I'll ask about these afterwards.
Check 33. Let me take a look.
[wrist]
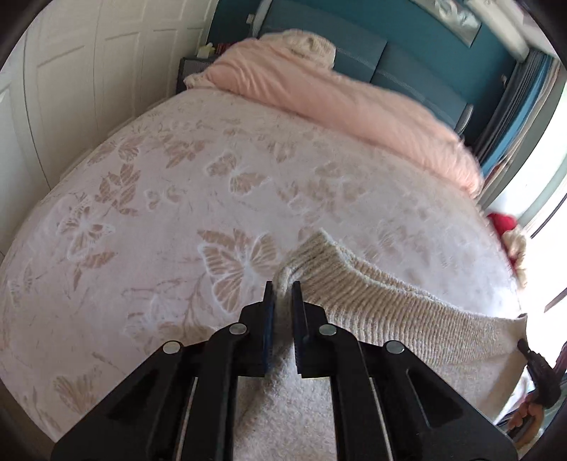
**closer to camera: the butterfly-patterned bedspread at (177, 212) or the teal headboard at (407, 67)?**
The closer one is the butterfly-patterned bedspread.

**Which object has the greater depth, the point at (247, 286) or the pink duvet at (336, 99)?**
The pink duvet at (336, 99) lies farther out.

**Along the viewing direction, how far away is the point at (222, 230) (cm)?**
The point at (222, 230) sits about 32.4 cm away.

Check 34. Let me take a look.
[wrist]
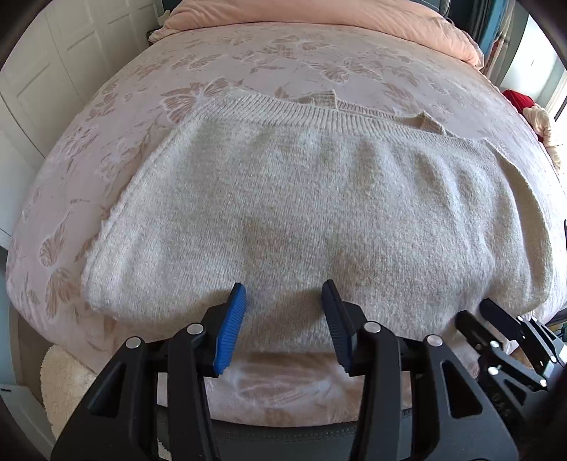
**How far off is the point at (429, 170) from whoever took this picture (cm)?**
Around 16.7 cm.

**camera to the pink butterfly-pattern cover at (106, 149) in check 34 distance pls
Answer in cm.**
Approximately 22.6 cm.

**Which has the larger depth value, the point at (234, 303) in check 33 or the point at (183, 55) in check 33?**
That's the point at (183, 55) in check 33.

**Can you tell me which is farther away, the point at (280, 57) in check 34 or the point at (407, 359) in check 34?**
Looks like the point at (280, 57) in check 34.

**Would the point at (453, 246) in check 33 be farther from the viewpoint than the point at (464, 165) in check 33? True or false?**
False.

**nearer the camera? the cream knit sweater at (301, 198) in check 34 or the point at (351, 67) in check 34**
It's the cream knit sweater at (301, 198) in check 34.

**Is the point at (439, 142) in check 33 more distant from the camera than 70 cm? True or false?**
True.

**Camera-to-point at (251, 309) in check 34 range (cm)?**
It's 12.1 cm away.

